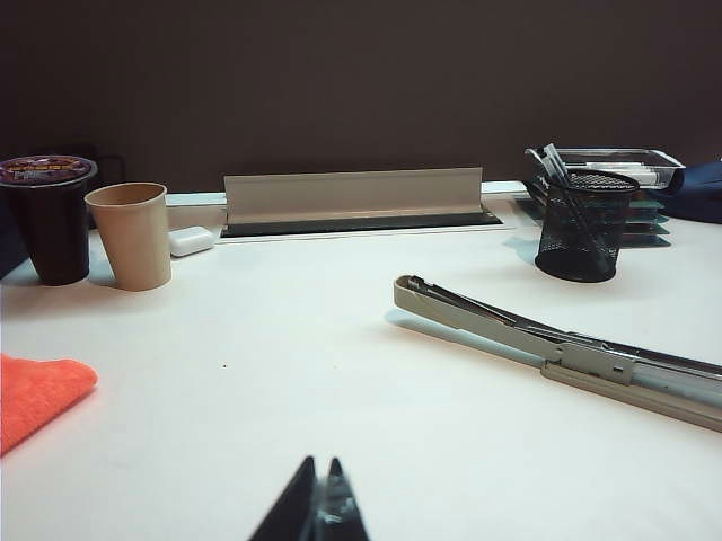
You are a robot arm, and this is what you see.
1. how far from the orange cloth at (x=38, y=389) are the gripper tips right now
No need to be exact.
0.33 m.
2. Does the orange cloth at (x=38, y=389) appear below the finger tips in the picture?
No.
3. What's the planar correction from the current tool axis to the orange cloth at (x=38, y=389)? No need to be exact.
Left 0.21 m, then down 0.16 m.
